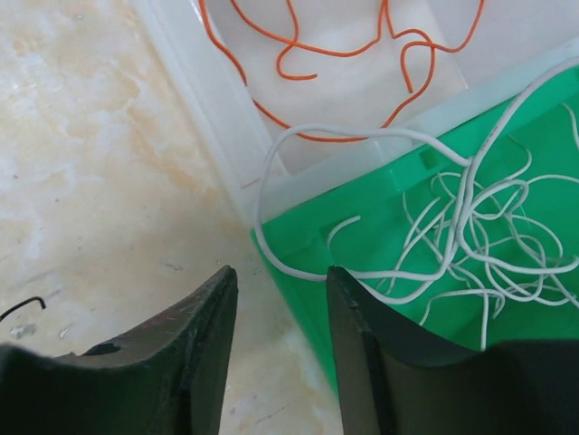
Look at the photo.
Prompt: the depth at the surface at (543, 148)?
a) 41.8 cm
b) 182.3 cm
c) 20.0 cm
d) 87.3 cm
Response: c

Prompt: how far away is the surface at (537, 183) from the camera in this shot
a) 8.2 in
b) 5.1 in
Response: a

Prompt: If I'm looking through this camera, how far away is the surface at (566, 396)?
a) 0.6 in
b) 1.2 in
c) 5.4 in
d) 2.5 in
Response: b

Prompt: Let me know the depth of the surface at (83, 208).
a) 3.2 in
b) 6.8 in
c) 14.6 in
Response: b

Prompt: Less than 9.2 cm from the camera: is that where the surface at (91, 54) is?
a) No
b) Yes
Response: a

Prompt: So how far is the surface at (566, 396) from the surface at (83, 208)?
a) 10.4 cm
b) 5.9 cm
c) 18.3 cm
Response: c

